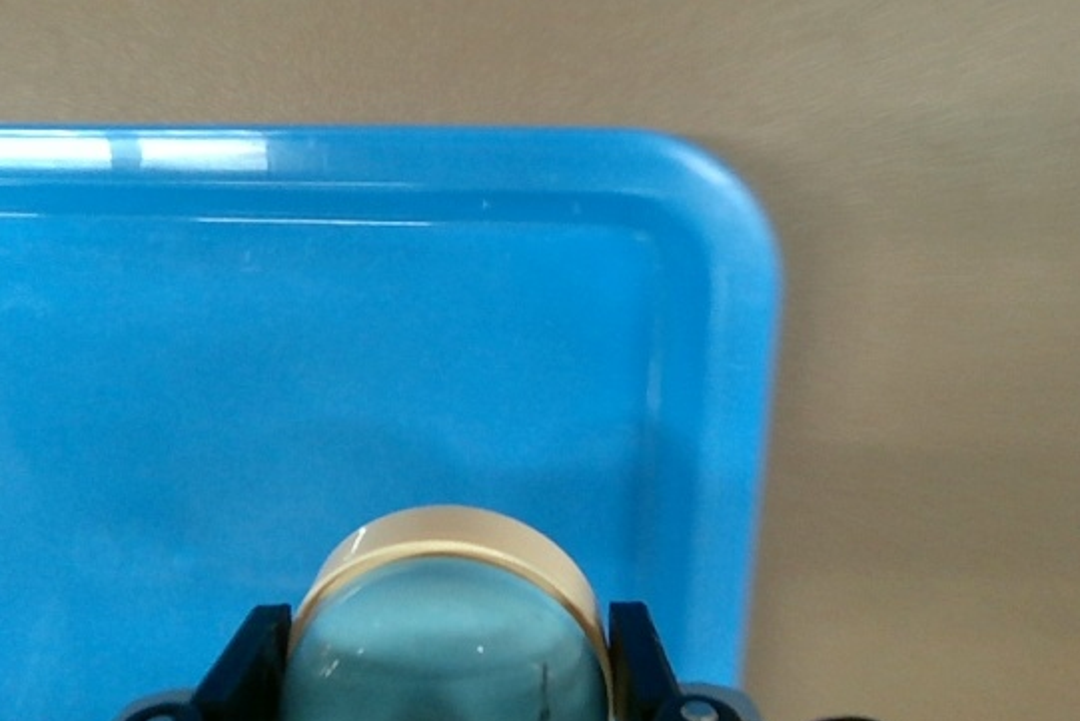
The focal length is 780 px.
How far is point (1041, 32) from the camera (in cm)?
18.0
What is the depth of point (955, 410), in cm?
20.5
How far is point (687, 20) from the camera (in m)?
0.188
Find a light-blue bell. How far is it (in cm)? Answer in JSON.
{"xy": [450, 638], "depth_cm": 12.4}
